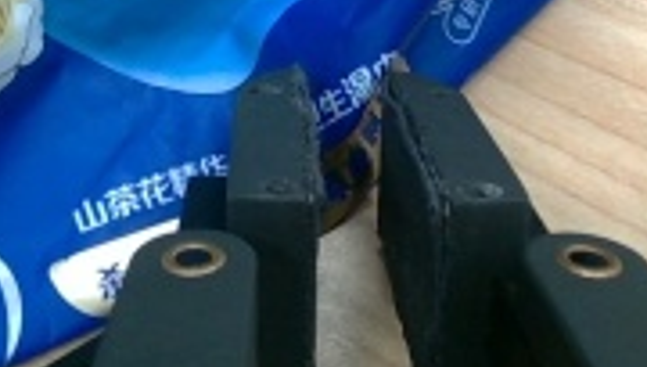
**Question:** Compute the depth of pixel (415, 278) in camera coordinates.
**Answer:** It's roughly 8.0 centimeters from the lens.

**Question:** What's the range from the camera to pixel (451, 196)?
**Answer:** Roughly 7.2 centimeters.

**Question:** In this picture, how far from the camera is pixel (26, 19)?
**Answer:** It's roughly 9.8 centimeters from the lens.

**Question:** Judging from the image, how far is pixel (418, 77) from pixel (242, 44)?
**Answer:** My estimate is 2.2 centimeters.

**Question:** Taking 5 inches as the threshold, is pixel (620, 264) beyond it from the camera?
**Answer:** no

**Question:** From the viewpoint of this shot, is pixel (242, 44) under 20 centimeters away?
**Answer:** yes

